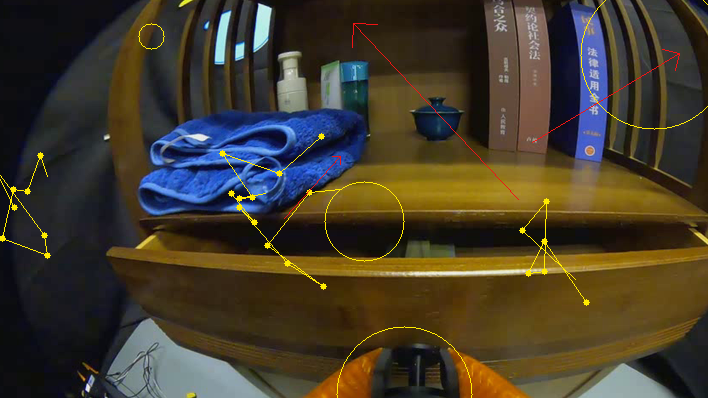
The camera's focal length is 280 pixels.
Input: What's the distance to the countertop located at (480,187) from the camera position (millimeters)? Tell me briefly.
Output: Estimated at 179 mm.
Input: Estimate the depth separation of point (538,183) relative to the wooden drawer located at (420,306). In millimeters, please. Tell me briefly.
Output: by 71 mm
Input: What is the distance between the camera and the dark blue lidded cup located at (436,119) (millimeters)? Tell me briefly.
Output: Maybe 338 mm.
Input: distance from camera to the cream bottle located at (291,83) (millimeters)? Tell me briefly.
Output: Approximately 369 mm.
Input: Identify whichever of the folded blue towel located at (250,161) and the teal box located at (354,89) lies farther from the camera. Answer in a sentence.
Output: My answer is the teal box.
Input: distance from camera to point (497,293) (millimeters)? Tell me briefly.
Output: Roughly 96 mm.
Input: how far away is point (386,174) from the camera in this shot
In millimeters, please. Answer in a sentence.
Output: The depth is 229 mm.
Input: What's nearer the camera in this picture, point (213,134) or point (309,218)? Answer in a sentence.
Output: It looks like point (309,218) is nearer.
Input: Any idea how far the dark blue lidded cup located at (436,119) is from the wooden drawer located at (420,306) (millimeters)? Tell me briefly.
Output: approx 299 mm
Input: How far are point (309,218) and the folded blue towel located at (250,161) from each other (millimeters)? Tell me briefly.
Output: Approximately 62 mm.
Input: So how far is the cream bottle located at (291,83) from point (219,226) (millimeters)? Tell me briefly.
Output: About 277 mm apart.
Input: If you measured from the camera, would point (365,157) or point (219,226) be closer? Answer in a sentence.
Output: Point (219,226) is closest.
